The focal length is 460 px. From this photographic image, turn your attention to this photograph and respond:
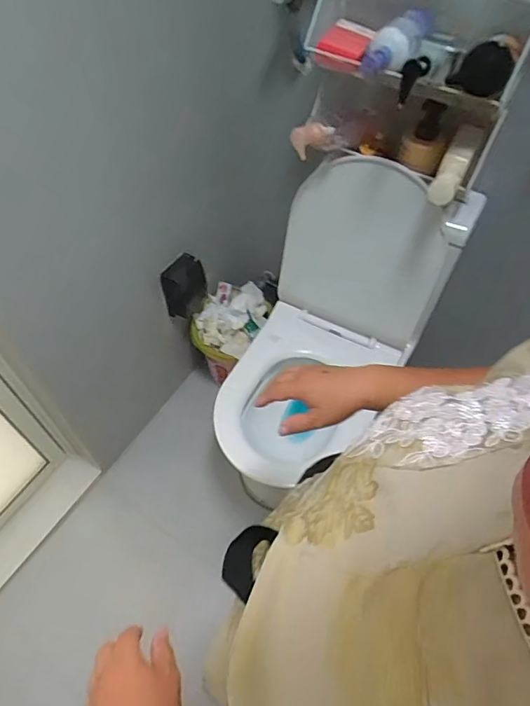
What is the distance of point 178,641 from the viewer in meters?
1.361

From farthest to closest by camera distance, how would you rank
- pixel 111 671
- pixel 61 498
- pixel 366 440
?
pixel 61 498 → pixel 111 671 → pixel 366 440

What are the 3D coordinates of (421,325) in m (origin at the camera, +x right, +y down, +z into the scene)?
(0.396, -0.070, 1.154)

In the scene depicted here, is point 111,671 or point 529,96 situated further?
point 529,96

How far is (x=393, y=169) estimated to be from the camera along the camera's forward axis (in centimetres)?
91.3

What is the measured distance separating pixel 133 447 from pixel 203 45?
113.7 centimetres

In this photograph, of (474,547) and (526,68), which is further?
(526,68)

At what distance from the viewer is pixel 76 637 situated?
1323mm

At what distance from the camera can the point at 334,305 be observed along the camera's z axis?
1.252 metres

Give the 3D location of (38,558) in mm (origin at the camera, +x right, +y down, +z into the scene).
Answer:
(-672, 609, 1352)

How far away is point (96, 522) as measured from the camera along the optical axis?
1.413 metres

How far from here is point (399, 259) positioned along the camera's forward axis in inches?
43.92

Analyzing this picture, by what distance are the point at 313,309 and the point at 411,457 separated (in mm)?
972

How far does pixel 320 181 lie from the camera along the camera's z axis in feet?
3.298

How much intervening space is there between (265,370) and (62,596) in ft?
2.989

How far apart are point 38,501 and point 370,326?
43.36 inches

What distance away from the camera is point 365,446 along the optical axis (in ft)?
1.110

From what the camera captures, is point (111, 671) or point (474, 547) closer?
point (474, 547)

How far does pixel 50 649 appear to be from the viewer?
1295mm

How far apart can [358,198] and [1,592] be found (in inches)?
56.31

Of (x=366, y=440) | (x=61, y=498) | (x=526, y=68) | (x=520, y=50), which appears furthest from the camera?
(x=61, y=498)

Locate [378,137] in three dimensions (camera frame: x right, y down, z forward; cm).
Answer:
(22.5, -42.9, 90.9)

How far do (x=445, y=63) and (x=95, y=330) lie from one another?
102.9 centimetres
